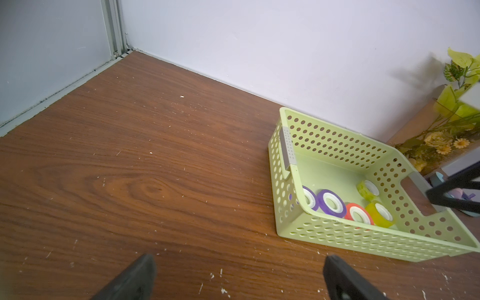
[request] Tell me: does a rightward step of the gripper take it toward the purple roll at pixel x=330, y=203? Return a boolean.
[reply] true
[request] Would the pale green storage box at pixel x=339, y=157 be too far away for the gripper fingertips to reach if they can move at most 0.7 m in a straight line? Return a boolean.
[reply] false
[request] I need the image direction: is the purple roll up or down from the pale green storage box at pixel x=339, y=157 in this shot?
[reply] down
